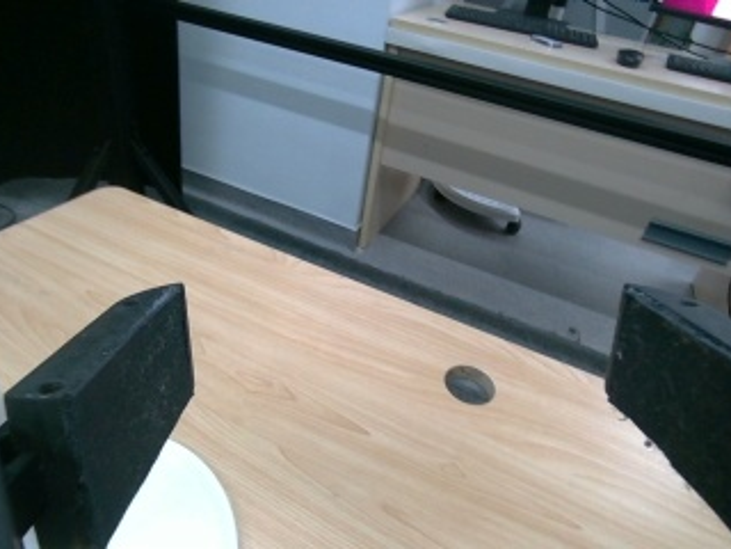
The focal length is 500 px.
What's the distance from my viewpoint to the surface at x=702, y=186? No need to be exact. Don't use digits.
one hundred twenty centimetres
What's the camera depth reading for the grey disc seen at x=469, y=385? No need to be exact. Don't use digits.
forty-eight centimetres
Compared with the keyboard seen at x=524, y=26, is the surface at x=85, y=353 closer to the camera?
yep
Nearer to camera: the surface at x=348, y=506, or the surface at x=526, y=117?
the surface at x=348, y=506
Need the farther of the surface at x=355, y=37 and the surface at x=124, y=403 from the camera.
the surface at x=355, y=37
